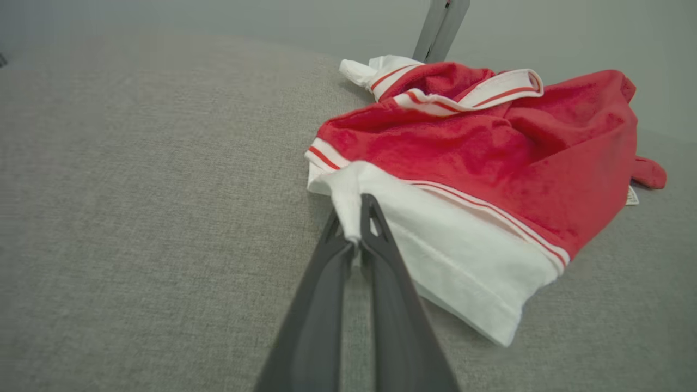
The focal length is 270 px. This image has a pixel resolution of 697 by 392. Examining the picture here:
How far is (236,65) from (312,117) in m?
0.109

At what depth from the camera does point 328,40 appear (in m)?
0.573

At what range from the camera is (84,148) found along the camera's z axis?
16.2cm

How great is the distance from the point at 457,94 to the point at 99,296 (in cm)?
25.8

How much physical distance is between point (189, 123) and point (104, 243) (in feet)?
0.321

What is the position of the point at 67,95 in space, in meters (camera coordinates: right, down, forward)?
(-0.218, -0.071, 0.192)

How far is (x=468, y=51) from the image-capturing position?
0.596 m

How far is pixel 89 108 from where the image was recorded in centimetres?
18.6

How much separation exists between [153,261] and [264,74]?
0.637 ft

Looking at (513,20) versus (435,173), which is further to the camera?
(513,20)

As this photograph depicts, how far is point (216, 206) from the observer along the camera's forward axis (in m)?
0.151

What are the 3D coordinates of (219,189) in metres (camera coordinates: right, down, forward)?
(-0.078, 0.001, 0.159)

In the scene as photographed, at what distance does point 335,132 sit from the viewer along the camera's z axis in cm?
17.4

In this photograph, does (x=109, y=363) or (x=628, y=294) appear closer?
(x=109, y=363)

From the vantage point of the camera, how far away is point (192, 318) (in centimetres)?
11.6

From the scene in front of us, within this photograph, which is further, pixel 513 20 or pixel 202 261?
pixel 513 20

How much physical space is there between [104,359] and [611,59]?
0.963m

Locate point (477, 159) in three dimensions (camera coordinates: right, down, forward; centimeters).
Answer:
(9.3, -2.0, 19.0)

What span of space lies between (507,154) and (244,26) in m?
0.586

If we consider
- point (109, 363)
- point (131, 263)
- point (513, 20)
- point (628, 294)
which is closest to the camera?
point (109, 363)

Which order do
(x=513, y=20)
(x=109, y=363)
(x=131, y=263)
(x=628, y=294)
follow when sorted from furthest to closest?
(x=513, y=20)
(x=628, y=294)
(x=131, y=263)
(x=109, y=363)

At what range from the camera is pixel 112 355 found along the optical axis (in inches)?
4.05

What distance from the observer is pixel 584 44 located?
578mm
